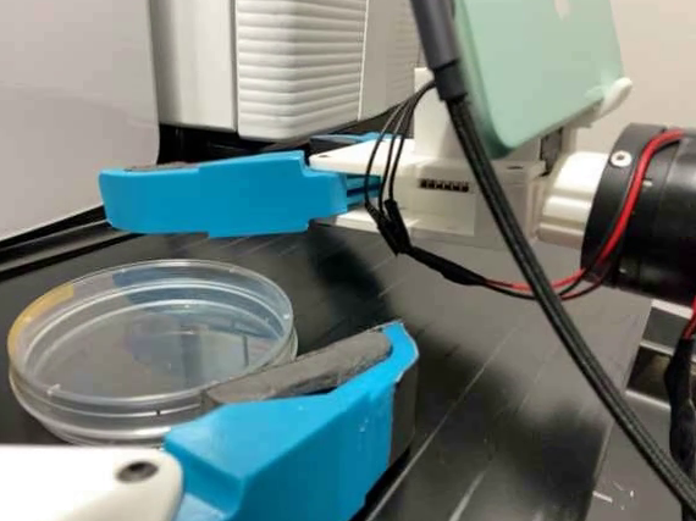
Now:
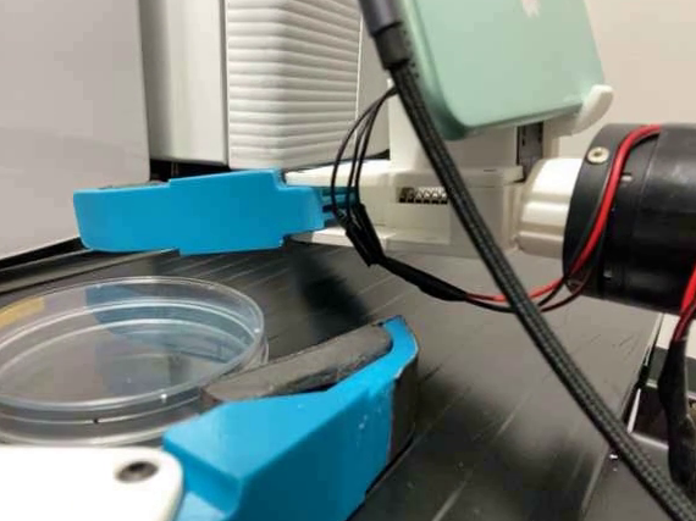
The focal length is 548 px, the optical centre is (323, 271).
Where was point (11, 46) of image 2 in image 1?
[24, 21]
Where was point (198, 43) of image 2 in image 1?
[206, 7]
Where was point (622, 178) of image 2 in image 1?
[643, 183]
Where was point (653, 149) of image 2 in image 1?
[674, 155]
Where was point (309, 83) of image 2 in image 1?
[318, 48]
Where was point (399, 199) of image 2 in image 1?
[421, 184]
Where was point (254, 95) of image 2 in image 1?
[264, 64]
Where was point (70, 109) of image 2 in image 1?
[82, 81]
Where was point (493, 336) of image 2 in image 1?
[505, 310]
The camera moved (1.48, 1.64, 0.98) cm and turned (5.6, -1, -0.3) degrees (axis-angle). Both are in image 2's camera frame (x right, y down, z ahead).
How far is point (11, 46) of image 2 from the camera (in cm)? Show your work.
Match in image 1: (24, 21)
Lens distortion: small
With the camera's turn undone = (24, 21) rotated by (-5.6, 1, 0.3) degrees = (48, 84)
Shift in y = 84 − 46 = 38 px
Pixels from centre = 84 − 271 = -187 px
Depth = (focal length × move down − pixels from centre × move ahead) ÷ shift = (548 × 1.64 − (-187) × 0.98) ÷ 38 = (898.72 − (-183.26)) ÷ 38 = 1081.98 ÷ 38 = 28.5 cm
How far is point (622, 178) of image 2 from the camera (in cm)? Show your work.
Match in image 1: (643, 183)
Lens distortion: small
With the camera's turn undone = (643, 183) rotated by (-5.6, 1, 0.3) degrees = (653, 238)
Shift in y = 238 − 178 = 60 px
Pixels from centre = 238 − 271 = -33 px
Depth = (focal length × move down − pixels from centre × move ahead) ÷ shift = (548 × 1.64 − (-33) × 0.98) ÷ 60 = (898.72 − (-32.34)) ÷ 60 = 931.06 ÷ 60 = 15.5 cm
